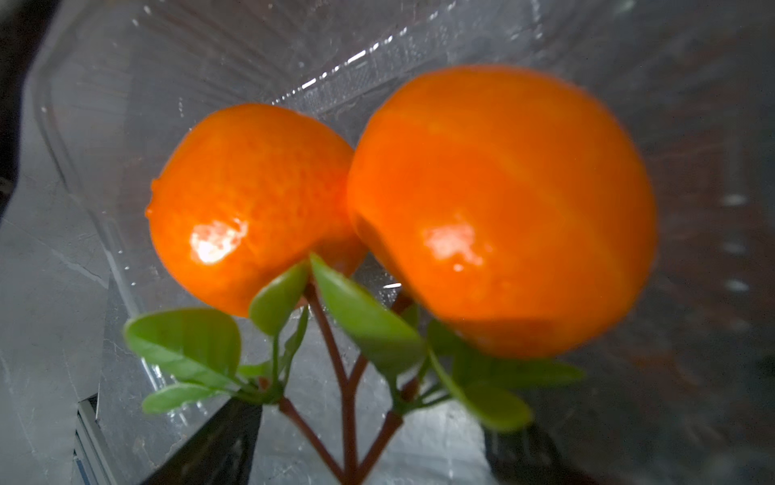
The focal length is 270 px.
With view-space z negative in front of the camera, would the stem at column 394, row 420 or the orange at column 501, row 197 have a z of smaller magnitude? Answer the orange at column 501, row 197 or the stem at column 394, row 420.
the orange

Is it false that the orange at column 501, row 197 is closer to the camera than the stem at column 394, row 420?
no

